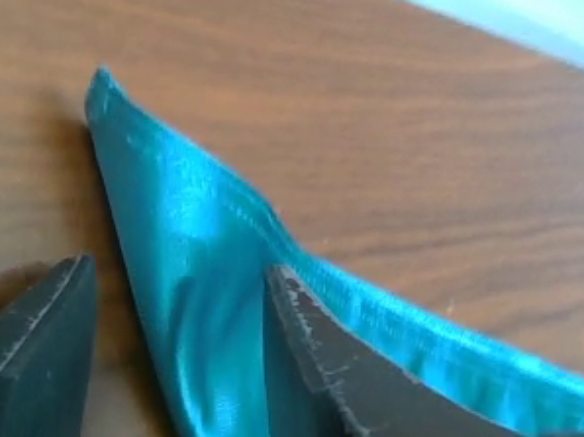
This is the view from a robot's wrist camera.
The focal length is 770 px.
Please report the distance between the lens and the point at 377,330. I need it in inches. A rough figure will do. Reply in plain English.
The depth of the point at 377,330 is 9in.
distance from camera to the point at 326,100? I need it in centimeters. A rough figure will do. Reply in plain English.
In this image, the depth of the point at 326,100 is roughly 24cm.
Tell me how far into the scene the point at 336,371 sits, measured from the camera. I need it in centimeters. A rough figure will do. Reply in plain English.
The estimated depth of the point at 336,371 from the camera is 9cm.
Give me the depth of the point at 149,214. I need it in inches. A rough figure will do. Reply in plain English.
Seen from the camera, the point at 149,214 lies at a depth of 6in.
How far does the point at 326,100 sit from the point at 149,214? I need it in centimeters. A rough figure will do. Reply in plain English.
Going straight from the point at 149,214 to the point at 326,100 covers 10cm.
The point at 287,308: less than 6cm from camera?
no
